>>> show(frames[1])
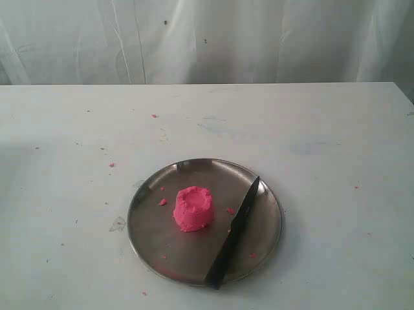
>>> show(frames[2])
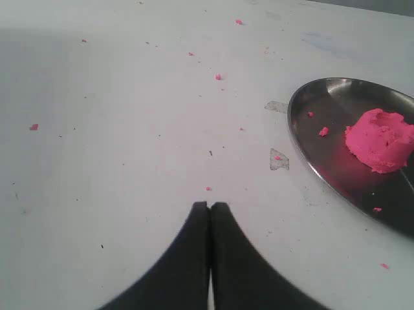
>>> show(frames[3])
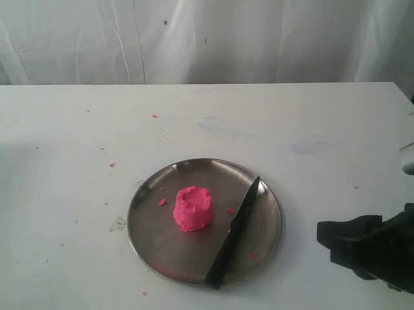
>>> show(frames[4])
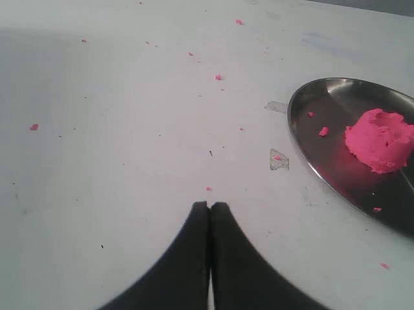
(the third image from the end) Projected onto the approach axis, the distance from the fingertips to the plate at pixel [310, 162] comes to 19.6 centimeters.
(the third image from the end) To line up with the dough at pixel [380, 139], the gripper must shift right.
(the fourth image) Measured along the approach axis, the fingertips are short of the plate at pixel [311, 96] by 31.1 centimeters.
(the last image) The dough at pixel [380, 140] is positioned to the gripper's right.
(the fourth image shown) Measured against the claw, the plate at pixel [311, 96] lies right.
